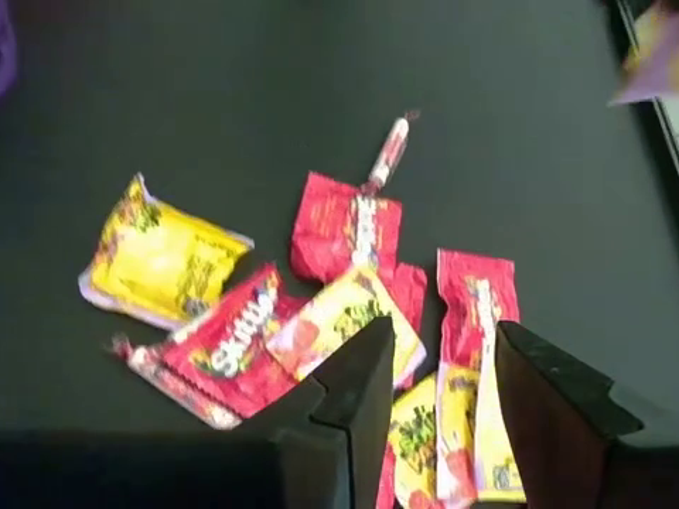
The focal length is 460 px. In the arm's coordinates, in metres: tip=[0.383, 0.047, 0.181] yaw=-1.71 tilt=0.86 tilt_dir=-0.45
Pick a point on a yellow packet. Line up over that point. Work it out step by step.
Yellow packet: at (412, 423)
Spot straight below the gripper: (315, 417)
Error right in the image ≈ 0.059 m
Error up in the image ≈ -0.001 m
Image right, in the arm's axes = (cos(yaw), sin(yaw)) = (cos(-1.71), sin(-1.71)) = (-0.139, -0.990)
Image up, in the arm's axes = (-sin(yaw), cos(yaw)) = (0.990, -0.139)
Move = error right × image right + error up × image up = 0.059 × (-0.139, -0.990) + (-0.001) × (0.990, -0.139) = (-0.009, -0.058) m
New position = tip + move = (0.383, 0.047) + (-0.009, -0.058) = (0.374, -0.011) m
Distance to move = √((-0.009)² + (-0.058)²) = 0.059 m
Lined up already (within 0.02 m)? 0.059 ≥ 0.02, so no
